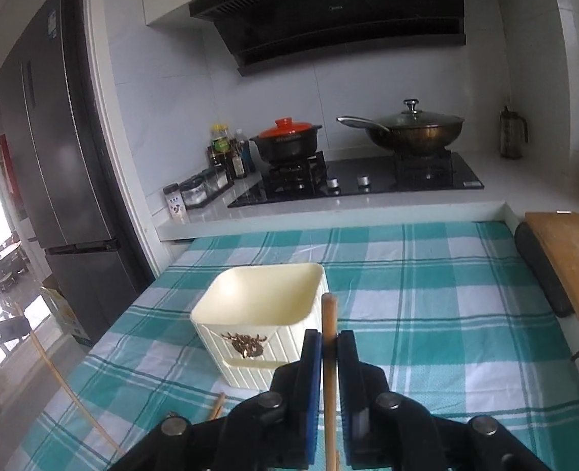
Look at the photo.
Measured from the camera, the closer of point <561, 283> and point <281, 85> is point <561, 283>.
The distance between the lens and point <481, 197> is 65 cm.
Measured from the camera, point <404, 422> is 6 cm away.
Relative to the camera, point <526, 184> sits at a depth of 67 cm.
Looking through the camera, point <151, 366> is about 48 cm away.
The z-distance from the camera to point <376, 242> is 68 cm.
